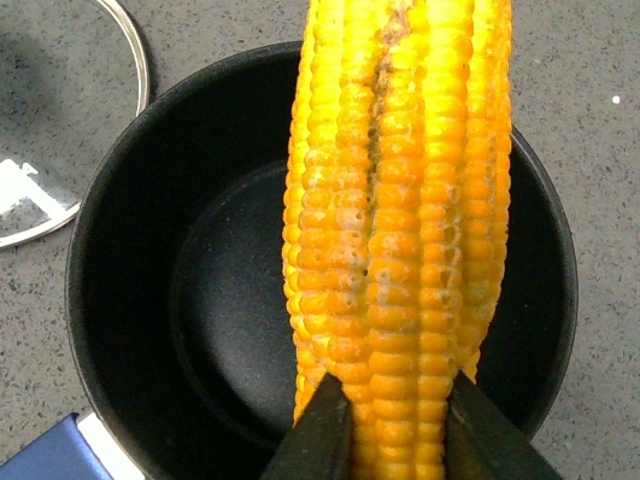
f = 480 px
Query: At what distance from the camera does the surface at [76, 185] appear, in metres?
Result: About 0.262m.
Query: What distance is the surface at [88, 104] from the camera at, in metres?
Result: About 0.274m.
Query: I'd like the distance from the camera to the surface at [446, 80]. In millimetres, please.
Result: About 87mm.
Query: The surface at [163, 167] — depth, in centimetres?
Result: About 19.5cm.
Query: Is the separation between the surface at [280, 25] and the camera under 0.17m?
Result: No.
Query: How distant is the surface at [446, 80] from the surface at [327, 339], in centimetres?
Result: About 5.1cm.
